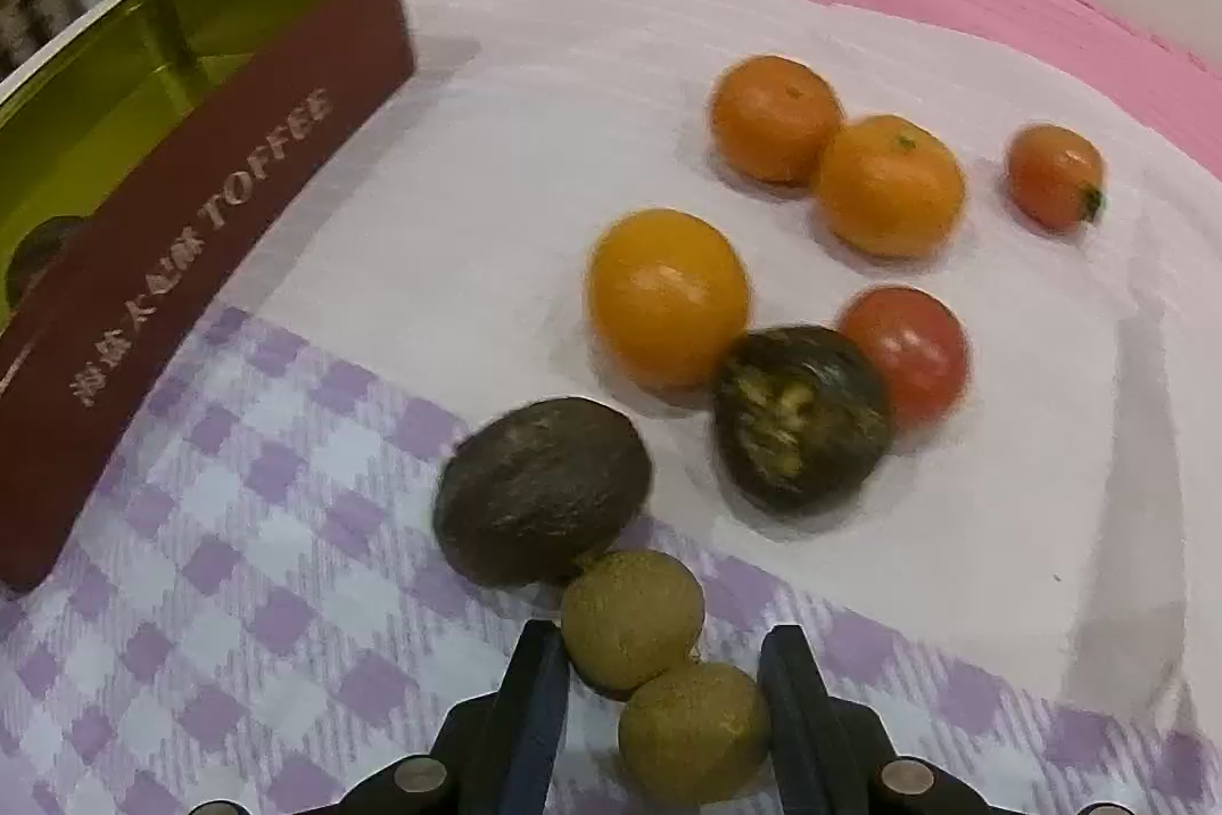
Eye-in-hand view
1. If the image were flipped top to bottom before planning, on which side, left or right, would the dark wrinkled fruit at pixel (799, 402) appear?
right
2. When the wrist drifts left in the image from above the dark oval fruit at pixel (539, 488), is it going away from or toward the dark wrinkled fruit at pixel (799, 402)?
away from
